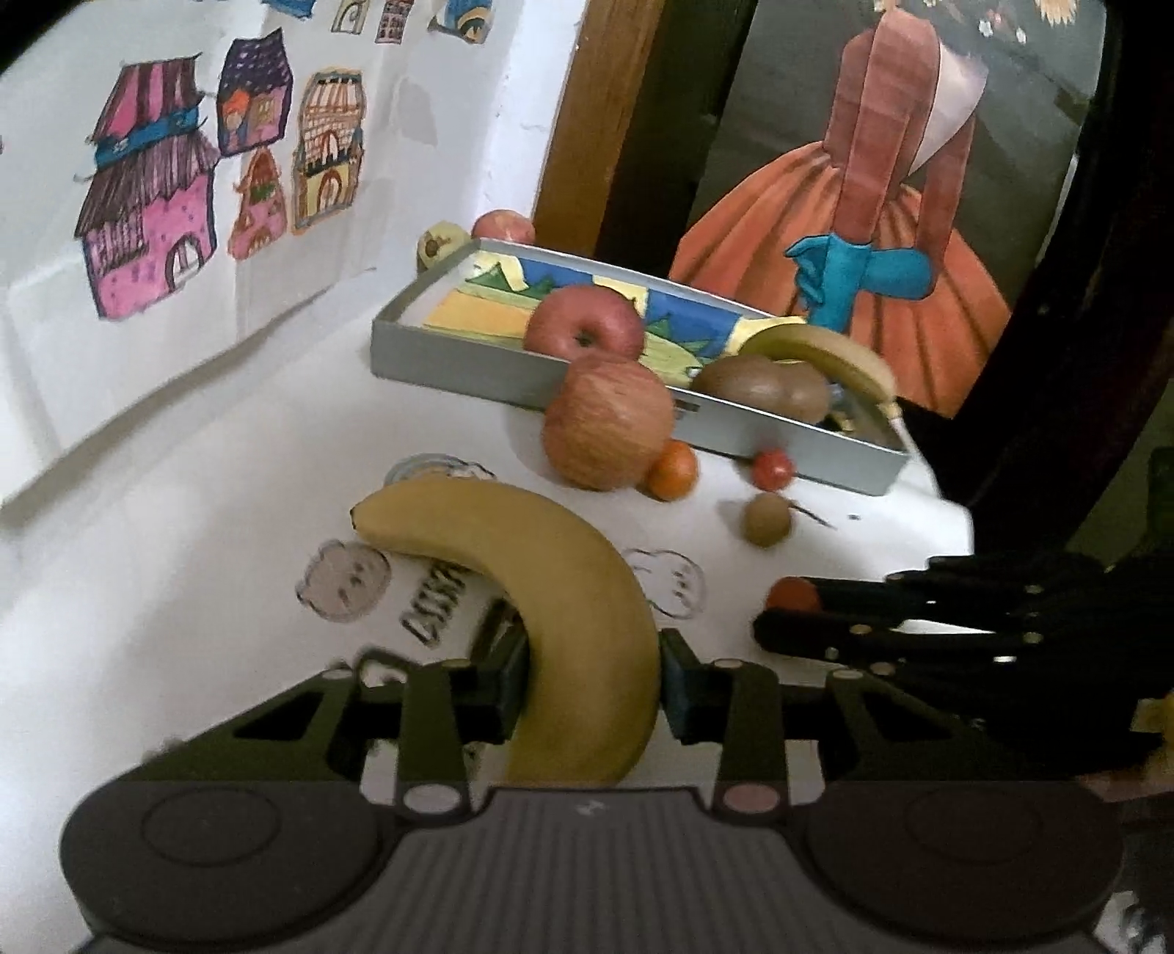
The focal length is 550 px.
In a nearest-first ordering of the large mottled red-orange apple at (609,422) and the banana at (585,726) by distance from the camera, would placing the banana second be correct or wrong? wrong
Suppose a laser rangefinder on the camera measures both. Which reflection returns sooner, the red apple at (577,319) or the banana? the banana
If you rotated this photo by 180 degrees, would the red apple at (577,319) be the lower of the two, compared with the banana? yes
